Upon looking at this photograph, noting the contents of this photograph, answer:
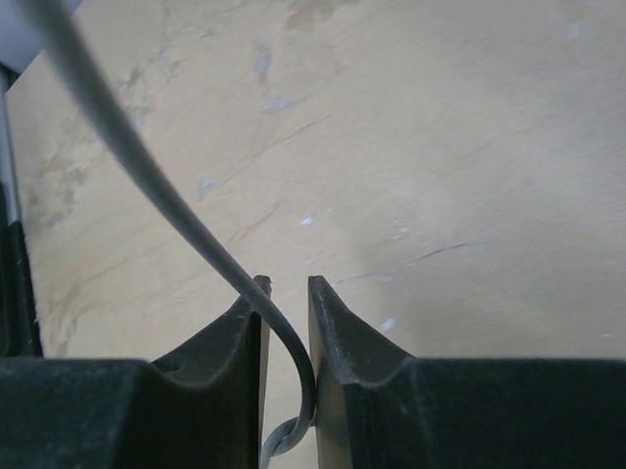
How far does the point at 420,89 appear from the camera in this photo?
22.8cm

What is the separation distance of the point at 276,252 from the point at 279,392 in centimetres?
7.3

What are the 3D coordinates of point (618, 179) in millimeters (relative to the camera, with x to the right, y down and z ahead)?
(119, -22, 174)

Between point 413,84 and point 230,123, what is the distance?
12.3 cm

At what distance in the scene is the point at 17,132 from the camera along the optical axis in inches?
17.51

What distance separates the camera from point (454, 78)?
8.70 inches

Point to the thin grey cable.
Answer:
(152, 184)

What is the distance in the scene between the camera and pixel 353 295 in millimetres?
211

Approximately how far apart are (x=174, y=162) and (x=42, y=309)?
0.162 metres

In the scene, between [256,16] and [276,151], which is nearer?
[276,151]

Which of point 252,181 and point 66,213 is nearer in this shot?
point 252,181

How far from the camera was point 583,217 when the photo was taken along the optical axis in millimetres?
176

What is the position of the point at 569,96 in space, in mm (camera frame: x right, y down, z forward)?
(111, -60, 192)

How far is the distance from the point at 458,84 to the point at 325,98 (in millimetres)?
75

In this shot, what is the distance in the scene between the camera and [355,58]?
25.5 cm

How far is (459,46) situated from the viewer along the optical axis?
0.225 meters

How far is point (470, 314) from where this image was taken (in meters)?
0.184

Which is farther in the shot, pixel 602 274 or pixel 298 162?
pixel 298 162
